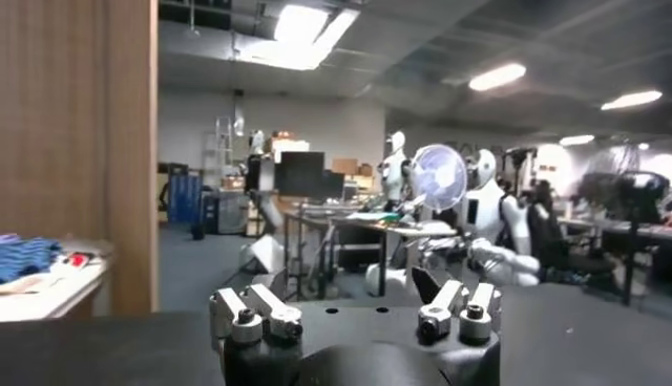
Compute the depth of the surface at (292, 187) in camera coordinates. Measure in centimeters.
240.0 centimeters
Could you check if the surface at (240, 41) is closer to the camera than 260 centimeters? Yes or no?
No
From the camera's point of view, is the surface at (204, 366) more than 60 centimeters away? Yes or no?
No
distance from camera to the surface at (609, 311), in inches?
28.1 inches
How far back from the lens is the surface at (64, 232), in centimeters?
123.9 centimeters
